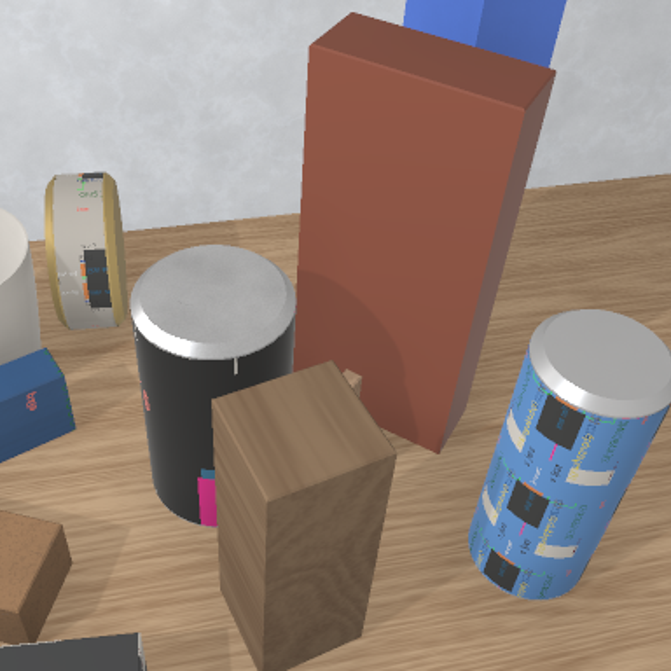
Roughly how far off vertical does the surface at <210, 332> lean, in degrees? 90 deg.
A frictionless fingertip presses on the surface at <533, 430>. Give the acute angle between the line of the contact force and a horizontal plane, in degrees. 0 deg.
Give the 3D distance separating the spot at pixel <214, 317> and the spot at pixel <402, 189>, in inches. 4 inches.
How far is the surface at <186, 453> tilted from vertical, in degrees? 0 deg.
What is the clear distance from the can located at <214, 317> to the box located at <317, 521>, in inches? 1 inch.
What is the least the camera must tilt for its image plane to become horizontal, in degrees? 45 deg.
